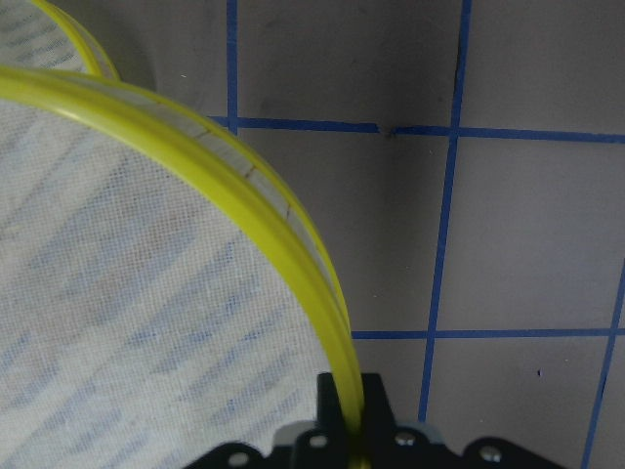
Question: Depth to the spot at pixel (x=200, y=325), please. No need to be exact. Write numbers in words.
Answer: fifteen centimetres

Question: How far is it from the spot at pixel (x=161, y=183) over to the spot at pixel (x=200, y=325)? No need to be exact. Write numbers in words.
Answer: five centimetres

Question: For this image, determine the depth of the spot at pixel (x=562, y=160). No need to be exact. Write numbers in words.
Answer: fifty centimetres

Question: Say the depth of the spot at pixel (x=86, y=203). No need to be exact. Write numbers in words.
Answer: fourteen centimetres

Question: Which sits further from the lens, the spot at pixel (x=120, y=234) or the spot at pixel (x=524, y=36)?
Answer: the spot at pixel (x=524, y=36)

